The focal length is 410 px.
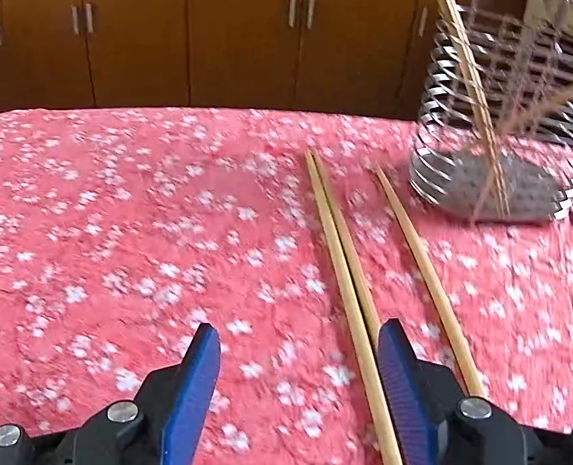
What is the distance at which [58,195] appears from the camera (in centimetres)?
25.5

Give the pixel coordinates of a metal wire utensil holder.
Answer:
(509,127)

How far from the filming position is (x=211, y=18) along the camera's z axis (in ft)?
3.818

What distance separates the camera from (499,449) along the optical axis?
0.197 ft

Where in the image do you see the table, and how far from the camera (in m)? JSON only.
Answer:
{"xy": [34, 261], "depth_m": 0.208}

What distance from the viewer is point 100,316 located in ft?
0.608

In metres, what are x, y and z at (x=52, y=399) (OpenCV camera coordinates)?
(-0.103, 0.073, 0.148)

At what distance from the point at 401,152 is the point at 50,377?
0.291 metres

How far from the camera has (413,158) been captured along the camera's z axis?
0.938ft

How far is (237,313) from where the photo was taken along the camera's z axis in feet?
0.637

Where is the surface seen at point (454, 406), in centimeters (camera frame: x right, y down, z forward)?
(3.5, 3.7, 7.5)

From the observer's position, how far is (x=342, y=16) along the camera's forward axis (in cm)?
116.4

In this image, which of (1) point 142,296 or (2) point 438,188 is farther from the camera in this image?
(2) point 438,188

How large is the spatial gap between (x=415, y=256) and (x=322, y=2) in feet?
3.815

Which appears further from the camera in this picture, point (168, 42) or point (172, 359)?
point (168, 42)

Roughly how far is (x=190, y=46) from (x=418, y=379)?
1351 mm

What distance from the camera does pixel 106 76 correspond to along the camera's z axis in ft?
4.178

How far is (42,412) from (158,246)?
113mm

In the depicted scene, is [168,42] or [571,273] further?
[168,42]
